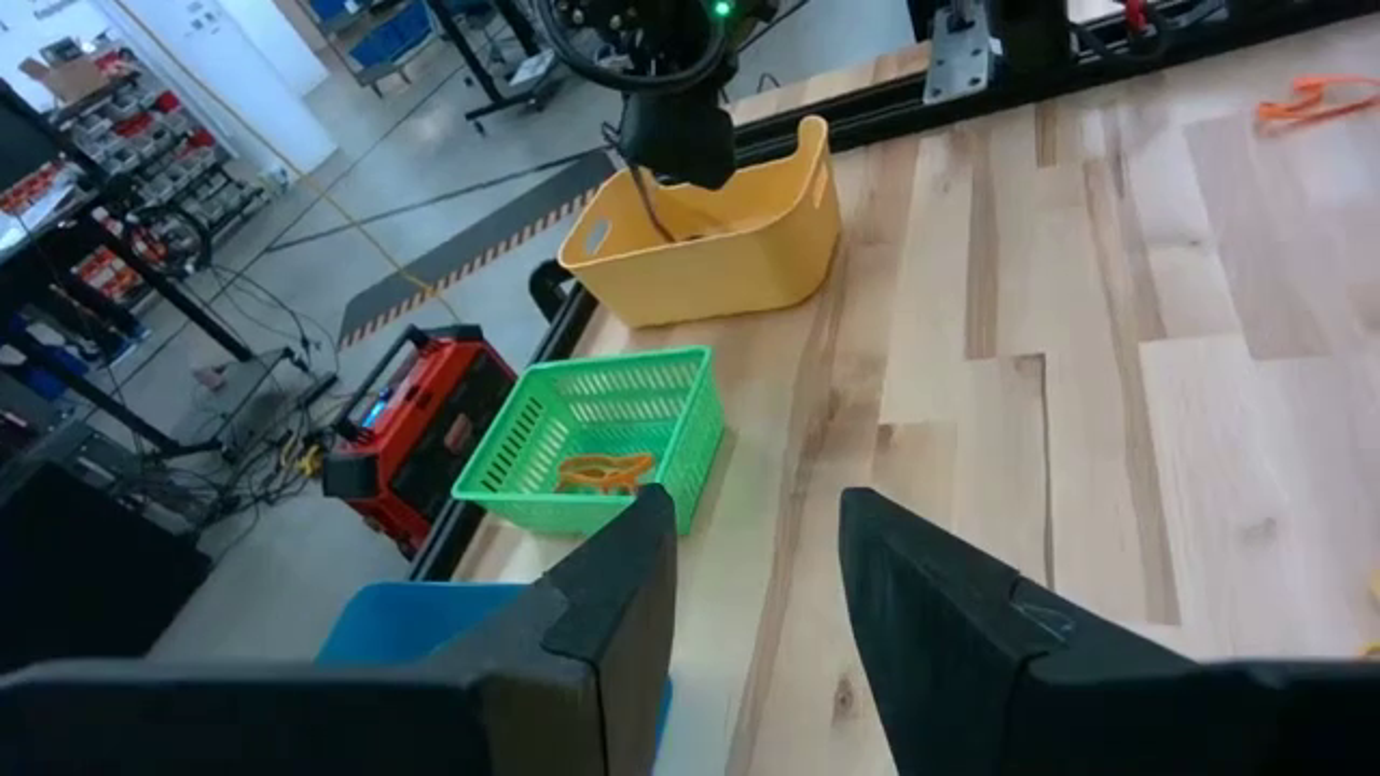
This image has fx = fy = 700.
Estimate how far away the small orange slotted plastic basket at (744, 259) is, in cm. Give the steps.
True size ≈ 19.7 cm
Opposite edges: (577, 275), (838, 199)
Size in the image = √((838 − 577)² + (275 − 199)²) = 272 px
Distance from the camera = focal length × true size ÷ size in the image = 700 × 19.7 ÷ 272 = 50.7 cm
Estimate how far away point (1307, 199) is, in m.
0.373
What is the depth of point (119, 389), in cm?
361.2
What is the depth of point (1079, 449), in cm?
33.2
